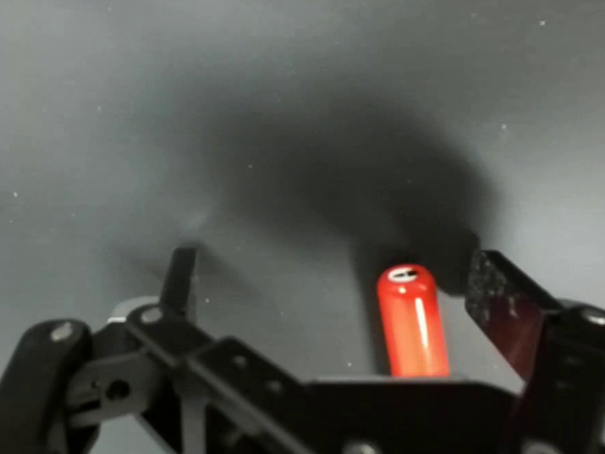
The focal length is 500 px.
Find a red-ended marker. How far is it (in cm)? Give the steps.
Pixel: (406, 284)
Opposite edges: (383, 326), (440, 317)
Apparent size = sqrt((440 - 383)**2 + (326 - 317)**2) = 58 px
True size ~ 1.8 cm
Distance from the camera = focal length * true size / apparent size = 500 * 1.8 / 58 = 15.5 cm
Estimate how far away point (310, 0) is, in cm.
14.5
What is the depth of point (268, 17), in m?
0.147
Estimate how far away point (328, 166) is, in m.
0.159
